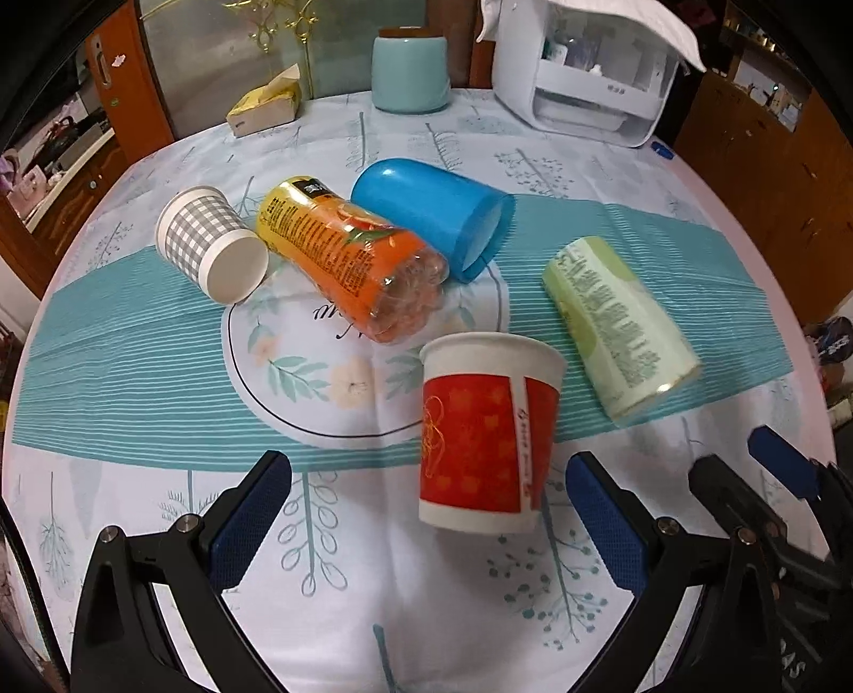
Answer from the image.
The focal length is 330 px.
If I nudge the grey checked paper cup at (211, 243) closer to the orange juice bottle at (346, 261), which way does it travel in the photo, right or left? Right
If the aim is to nudge the grey checked paper cup at (211, 243) so it ends up further from the pale green bottle at (618, 320), should the gripper contact the grey checked paper cup at (211, 243) on its right or left side from the camera's perspective? Right
If this photo were rotated 180 degrees, which would then sit nearer the top edge, the red paper cup at (484, 431) or the grey checked paper cup at (211, 243)? The red paper cup
If the box drawn around the red paper cup at (484, 431) is expanded until it covers the orange juice bottle at (346, 261) too, which vertical edge of the box stays where it was, the right or left one? Right
Scanning the image like a line of English text, which would you come to first, the red paper cup at (484, 431) or the pale green bottle at (618, 320)? The red paper cup
